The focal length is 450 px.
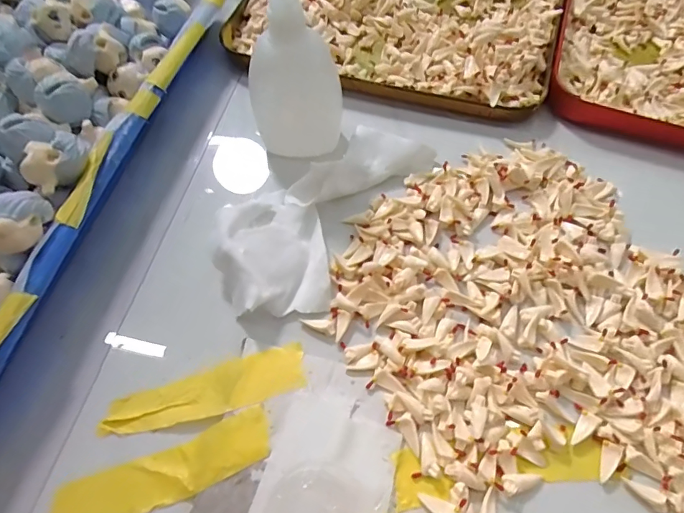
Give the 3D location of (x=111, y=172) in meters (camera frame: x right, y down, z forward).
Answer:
(-0.110, -0.040, 0.214)

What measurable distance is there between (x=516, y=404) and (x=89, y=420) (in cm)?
17.3

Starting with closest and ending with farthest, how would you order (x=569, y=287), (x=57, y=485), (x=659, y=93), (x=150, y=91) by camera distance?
(x=57, y=485) → (x=569, y=287) → (x=150, y=91) → (x=659, y=93)

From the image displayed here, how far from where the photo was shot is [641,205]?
0.835 feet

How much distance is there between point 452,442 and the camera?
0.172 m

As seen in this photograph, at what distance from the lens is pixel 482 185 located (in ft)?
0.747

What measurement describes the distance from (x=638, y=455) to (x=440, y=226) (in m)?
0.121

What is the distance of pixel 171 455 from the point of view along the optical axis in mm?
175

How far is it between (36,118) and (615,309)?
28.1 cm

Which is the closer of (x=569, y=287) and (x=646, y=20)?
(x=569, y=287)

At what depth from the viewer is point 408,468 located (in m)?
0.170

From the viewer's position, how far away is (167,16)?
27.8cm

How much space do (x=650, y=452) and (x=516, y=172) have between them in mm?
134

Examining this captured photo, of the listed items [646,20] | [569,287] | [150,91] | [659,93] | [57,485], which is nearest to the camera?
[57,485]

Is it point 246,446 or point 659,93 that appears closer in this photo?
point 246,446

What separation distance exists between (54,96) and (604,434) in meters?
0.285

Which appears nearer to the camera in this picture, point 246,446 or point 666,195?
point 246,446

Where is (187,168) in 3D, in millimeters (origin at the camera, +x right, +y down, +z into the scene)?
(-86, -49, 249)

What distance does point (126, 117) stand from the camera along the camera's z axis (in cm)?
22.4

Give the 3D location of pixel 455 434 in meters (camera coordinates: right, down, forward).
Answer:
(0.044, 0.068, 0.172)

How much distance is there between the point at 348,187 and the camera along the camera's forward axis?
0.230m

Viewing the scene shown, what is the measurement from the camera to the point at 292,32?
7.68 inches

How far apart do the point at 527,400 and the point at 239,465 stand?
0.381 feet
